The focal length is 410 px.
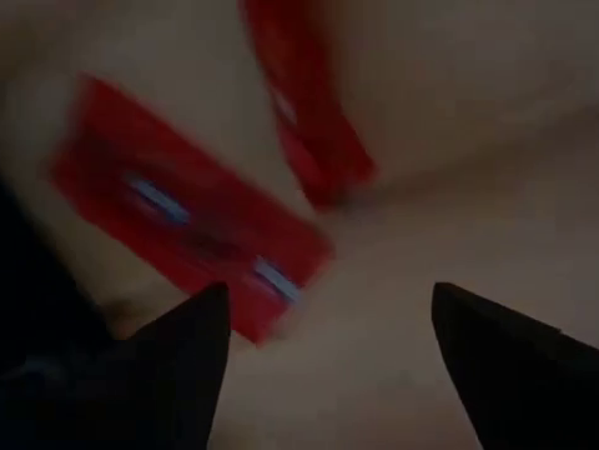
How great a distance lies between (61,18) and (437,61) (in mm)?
132

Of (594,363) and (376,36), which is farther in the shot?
(376,36)

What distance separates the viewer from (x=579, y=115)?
0.433 ft

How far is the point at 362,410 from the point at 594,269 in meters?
0.11

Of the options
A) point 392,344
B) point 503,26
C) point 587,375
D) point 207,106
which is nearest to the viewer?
point 587,375

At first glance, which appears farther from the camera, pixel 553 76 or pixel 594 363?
pixel 553 76

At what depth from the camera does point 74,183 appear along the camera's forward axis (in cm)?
16.3

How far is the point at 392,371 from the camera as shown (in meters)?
0.18

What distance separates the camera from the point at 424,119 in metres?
0.14

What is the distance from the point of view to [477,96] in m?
0.13

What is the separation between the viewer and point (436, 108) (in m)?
0.14

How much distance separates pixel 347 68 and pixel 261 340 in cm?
11.8

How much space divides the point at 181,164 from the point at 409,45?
0.297 feet

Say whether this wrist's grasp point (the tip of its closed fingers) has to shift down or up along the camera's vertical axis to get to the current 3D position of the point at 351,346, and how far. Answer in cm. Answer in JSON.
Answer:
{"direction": "down", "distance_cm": 3.3}

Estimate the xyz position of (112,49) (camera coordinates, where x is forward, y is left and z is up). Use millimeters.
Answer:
(144, 67, 63)

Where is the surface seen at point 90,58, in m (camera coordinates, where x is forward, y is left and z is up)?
(0.147, 0.076, 0.061)

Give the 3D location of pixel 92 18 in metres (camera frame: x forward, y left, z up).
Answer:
(0.142, 0.073, 0.073)

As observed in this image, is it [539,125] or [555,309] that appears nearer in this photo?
[539,125]

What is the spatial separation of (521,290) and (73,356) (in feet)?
0.62

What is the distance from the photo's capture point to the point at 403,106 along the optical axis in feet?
0.45

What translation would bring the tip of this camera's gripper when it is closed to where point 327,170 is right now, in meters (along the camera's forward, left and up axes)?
(0.025, 0.001, 0.038)

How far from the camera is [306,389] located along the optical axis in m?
0.19

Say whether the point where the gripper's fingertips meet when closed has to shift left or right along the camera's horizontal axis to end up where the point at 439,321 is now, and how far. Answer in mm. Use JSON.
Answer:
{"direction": "right", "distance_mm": 25}

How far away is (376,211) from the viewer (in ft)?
0.50

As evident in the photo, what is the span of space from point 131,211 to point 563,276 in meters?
0.17

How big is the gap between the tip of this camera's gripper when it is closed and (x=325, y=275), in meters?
0.06

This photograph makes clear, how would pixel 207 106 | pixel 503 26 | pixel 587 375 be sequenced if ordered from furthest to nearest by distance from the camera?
1. pixel 207 106
2. pixel 503 26
3. pixel 587 375
